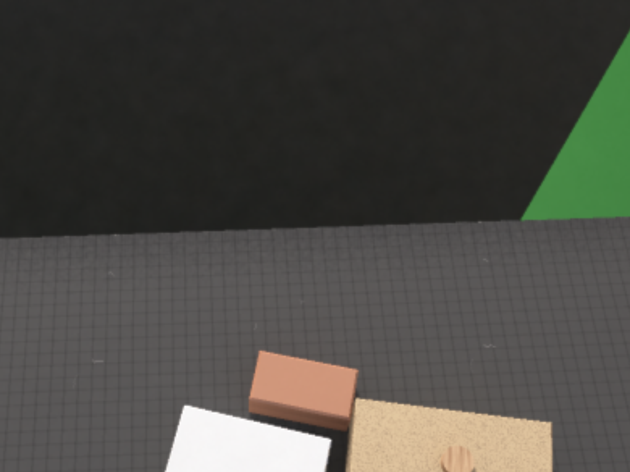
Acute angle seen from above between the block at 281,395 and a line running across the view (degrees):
10°
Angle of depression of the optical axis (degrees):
60°
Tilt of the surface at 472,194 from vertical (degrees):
0°
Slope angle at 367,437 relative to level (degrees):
0°
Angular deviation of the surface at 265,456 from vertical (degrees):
90°
